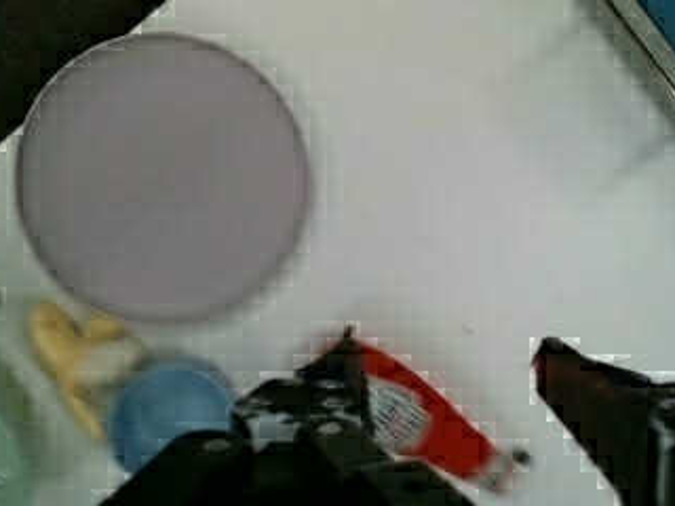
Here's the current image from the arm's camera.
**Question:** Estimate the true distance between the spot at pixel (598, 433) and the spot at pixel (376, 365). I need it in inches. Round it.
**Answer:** About 17 in apart.

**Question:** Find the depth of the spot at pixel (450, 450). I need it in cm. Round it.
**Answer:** Around 58 cm.

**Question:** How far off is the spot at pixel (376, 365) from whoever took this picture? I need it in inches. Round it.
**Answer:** Looks like 23 in.

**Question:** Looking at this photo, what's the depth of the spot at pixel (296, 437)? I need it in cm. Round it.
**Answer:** Somewhere near 11 cm.

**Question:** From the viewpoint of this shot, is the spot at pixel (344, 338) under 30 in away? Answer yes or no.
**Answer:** Yes.

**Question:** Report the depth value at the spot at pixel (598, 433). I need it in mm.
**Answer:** 141 mm from the camera.

